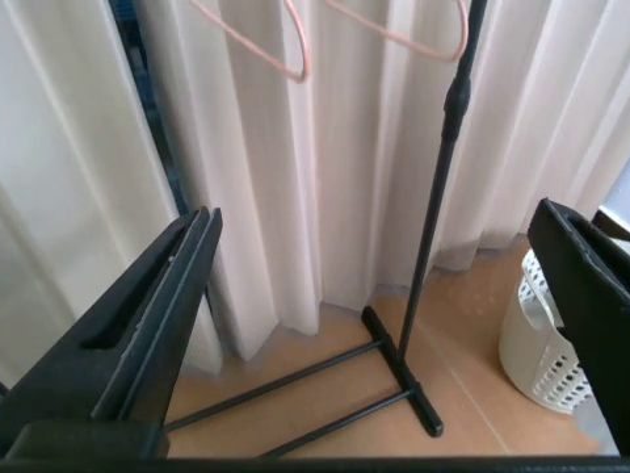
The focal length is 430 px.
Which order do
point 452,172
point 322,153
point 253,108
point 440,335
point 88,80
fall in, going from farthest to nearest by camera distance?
point 440,335 > point 452,172 > point 322,153 > point 253,108 > point 88,80

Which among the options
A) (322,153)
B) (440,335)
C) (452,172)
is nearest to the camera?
(322,153)

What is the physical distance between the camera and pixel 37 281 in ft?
2.680

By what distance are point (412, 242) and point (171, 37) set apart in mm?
830

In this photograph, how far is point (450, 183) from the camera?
111.1cm

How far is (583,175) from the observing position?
4.314ft

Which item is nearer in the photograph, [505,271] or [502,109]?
[502,109]

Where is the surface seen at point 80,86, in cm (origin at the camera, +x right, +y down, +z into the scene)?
(-32.9, -21.3, 62.3)

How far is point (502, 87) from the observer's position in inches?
37.00

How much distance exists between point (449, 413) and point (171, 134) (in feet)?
3.081

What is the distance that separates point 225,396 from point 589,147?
1262mm

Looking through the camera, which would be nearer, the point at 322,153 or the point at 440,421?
the point at 322,153

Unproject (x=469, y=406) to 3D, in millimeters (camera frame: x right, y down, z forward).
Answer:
(409, 450, 1103)

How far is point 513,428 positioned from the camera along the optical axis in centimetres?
105.7

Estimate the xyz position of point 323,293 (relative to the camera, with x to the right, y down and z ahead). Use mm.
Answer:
(28, 170, 1282)

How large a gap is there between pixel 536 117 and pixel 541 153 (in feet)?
0.493

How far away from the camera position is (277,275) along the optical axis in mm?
1081

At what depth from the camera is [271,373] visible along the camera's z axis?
1183mm

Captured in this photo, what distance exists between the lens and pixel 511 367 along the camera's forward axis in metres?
1.109

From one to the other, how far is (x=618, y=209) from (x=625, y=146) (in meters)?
0.257

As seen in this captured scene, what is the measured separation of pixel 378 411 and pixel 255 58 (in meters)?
0.888

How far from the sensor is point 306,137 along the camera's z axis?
84.5cm
